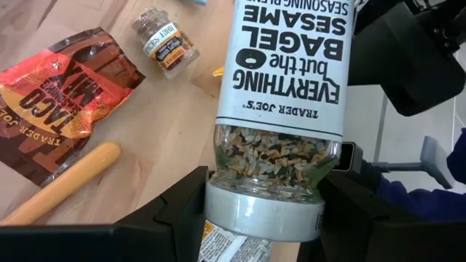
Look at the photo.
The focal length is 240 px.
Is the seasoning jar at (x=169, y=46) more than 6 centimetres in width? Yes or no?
no
